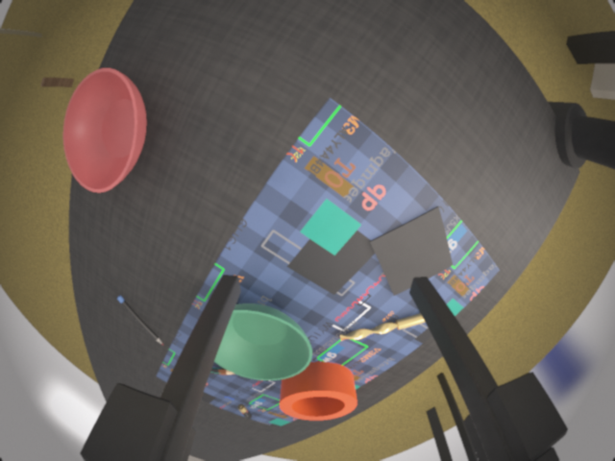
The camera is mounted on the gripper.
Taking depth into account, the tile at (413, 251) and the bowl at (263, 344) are 0.210 metres apart.
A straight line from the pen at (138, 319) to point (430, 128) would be 0.427 metres long.
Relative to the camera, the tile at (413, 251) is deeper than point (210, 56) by 0.069 metres.
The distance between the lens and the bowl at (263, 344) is 0.274 metres.
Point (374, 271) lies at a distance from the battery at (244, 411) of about 0.379 metres.
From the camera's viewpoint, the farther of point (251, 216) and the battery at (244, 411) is the battery at (244, 411).
